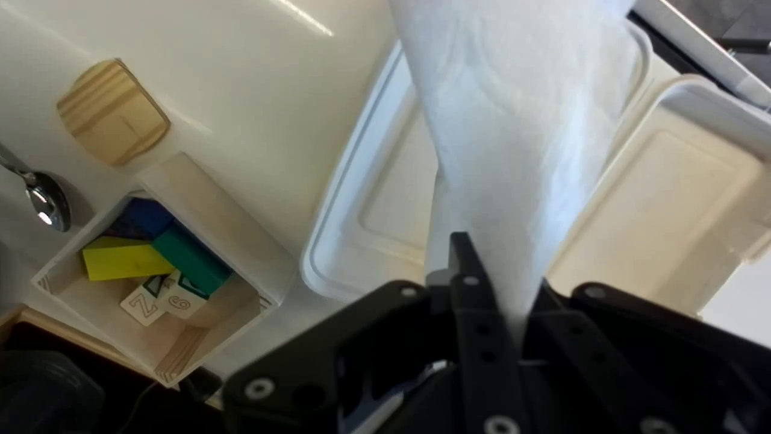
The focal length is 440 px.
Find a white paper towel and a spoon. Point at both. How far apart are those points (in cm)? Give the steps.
White paper towel: pixel (515, 149), depth ≈ 14.7 cm
Spoon: pixel (46, 196), depth ≈ 34.8 cm
Difference across the image ≈ 31.1 cm
Depth difference = 34.8 - 14.7 = 20.1 cm
Distance = √(difference across the image² + depth difference²) = √(31.1² + 20.1²) = 37.0 cm
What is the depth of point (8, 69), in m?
0.326
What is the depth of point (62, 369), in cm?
38.4
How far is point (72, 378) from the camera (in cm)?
38.7
